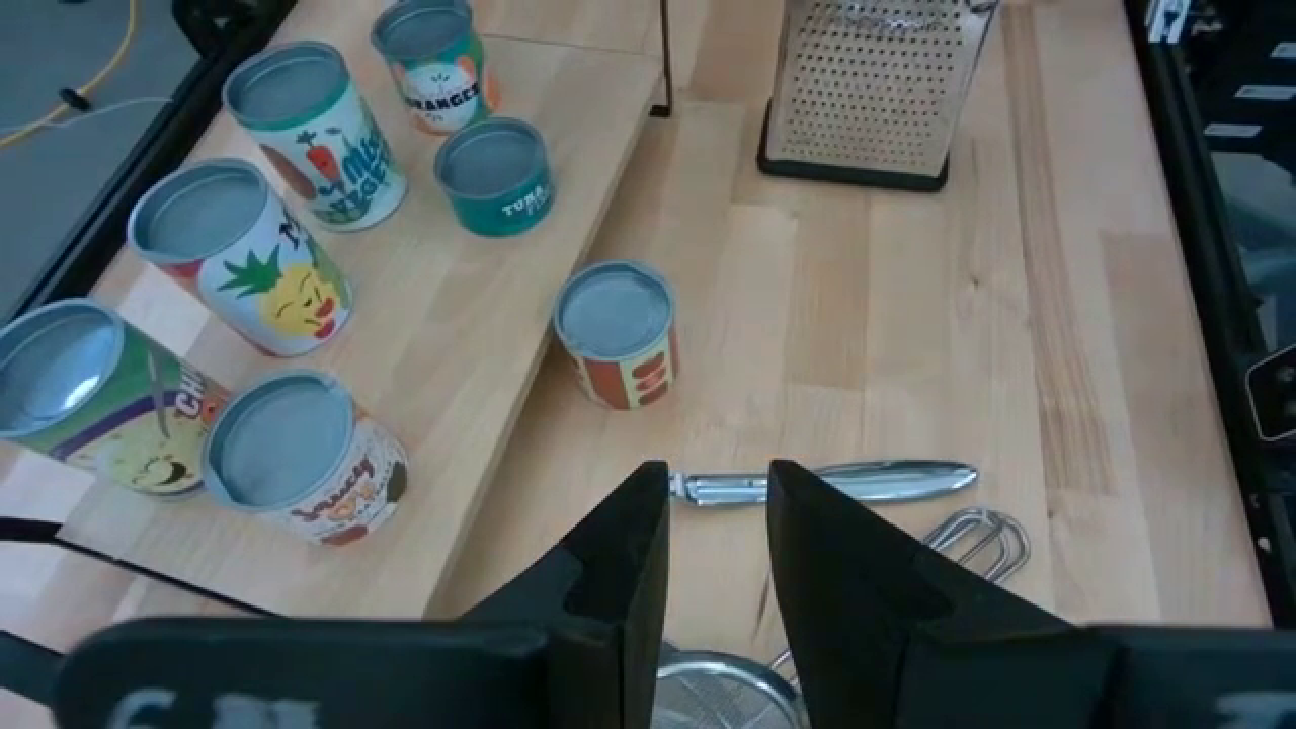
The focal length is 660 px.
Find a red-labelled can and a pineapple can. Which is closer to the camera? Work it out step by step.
Red-labelled can: pixel (614, 312), depth ≈ 35.1 cm
Pineapple can: pixel (213, 229), depth ≈ 30.3 cm
Depths: 30.3 < 35.1
Closer to the camera: pineapple can
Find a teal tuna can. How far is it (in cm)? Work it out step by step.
Location: (493, 160)
Edge pixels: (472, 125), (525, 230)
Size in the image = sqrt((525 - 472)^2 + (230 - 125)^2) = 118 px
Physical size ≈ 7.1 cm
Distance = focal length * physical size / size in the image = 660 * 7.1 / 118 = 39.7 cm
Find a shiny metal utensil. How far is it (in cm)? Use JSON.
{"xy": [879, 482], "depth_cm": 33.9}
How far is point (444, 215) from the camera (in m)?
0.40
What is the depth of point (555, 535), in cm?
34.4
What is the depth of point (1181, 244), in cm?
41.1
